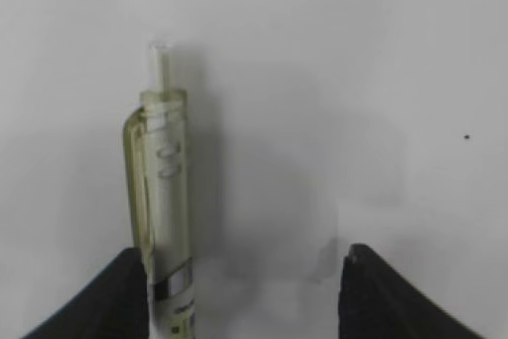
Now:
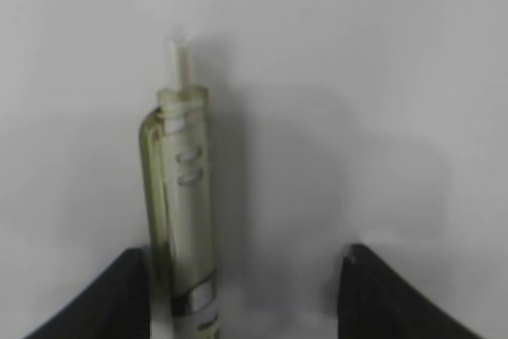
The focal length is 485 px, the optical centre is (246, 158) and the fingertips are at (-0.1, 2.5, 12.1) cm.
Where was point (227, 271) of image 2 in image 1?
[201, 252]
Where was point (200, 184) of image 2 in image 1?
[179, 177]
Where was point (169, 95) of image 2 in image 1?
[151, 96]
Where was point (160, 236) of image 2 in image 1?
[141, 225]
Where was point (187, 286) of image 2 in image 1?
[165, 272]
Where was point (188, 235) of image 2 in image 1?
[166, 223]
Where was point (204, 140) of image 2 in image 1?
[183, 137]
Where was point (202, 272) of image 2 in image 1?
[180, 259]
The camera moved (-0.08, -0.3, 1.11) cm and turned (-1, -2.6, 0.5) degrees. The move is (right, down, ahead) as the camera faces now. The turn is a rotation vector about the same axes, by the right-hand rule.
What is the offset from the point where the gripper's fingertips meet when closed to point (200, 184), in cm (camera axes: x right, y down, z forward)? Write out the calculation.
In image 1: (179, 177)
Lens distortion: small
Corrected for the turn = (179, 177) rotated by (1, 2.6, -0.5) degrees = (201, 169)
Parallax in y = 169 − 184 = -15 px
Pixels from centre = 169 − 158 = 11 px
Depth = (focal length × move down − pixels from centre × move ahead) / parallax = (485 × (-0.3) − 11 × 1.11) / (-15) = (-145.5 − 12.21) / (-15) = -157.71 / (-15) = 10.5 cm
Right of the camera = (x − centre x) × depth / focal length = (200 − 246) × 10.5 / 485 = -1.0 cm
Down from the camera = (y − centre y) × depth / focal length = (184 − 158) × 10.5 / 485 = 0.6 cm
Offset = (right, down, depth) − fingertips = (-1.0, 0.6, 10.5) − (-0.1, 2.5, 12.1) = (-0.9, -1.9, -1.6) cm
Between the fingers? no
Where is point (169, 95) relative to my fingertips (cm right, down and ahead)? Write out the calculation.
In image 1: (151, 96)
Lens distortion: small
Corrected for the turn = (151, 96) rotated by (1, 2.6, -0.5) degrees = (173, 89)
Parallax in y = 89 − 95 = -6 px, too small to triangulate
Estimated depth ≈ 10.2 cm
Right of the camera = (x − centre x) × depth / focal length = (169 − 246) × 10.2 / 485 = -1.6 cm
Down from the camera = (y − centre y) × depth / focal length = (95 − 158) × 10.2 / 485 = -1.3 cm
Offset = (right, down, depth) − fingertips = (-1.6, -1.3, 10.2) − (-0.1, 2.5, 12.1) = (-1.5, -3.8, -1.9) cm
Between the fingers? no
